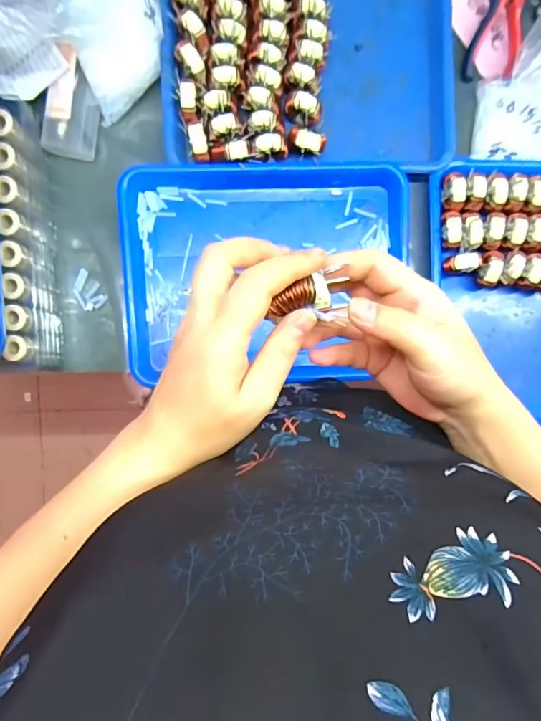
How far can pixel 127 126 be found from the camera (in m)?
0.544

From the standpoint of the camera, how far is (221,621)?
15.5 centimetres

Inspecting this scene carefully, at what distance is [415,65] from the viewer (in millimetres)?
563

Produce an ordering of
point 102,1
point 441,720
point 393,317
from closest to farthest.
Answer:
point 441,720, point 393,317, point 102,1

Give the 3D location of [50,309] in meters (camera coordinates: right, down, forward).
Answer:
(-0.245, -0.054, 0.514)

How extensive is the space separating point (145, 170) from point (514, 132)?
0.426 metres

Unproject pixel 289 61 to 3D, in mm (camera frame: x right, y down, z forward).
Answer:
(22, -325, 521)

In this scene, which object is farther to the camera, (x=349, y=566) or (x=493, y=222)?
(x=493, y=222)

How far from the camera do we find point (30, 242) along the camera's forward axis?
0.497 meters

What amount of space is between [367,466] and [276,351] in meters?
0.083

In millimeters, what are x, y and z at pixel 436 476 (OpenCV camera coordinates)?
(85, 60, 220)

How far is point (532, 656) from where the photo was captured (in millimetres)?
145

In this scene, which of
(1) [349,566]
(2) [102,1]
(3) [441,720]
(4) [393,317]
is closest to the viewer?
(3) [441,720]

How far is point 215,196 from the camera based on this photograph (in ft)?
1.782

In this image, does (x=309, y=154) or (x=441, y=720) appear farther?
(x=309, y=154)

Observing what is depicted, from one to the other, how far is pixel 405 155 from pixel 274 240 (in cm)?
18.7

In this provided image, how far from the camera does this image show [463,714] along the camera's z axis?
5.19 inches

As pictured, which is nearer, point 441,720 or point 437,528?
point 441,720

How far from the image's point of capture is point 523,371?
0.576 m

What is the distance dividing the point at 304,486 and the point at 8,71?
55.8cm

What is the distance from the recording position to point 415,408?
12.12 inches

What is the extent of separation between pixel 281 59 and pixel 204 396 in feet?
1.463

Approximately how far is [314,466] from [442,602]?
87 millimetres
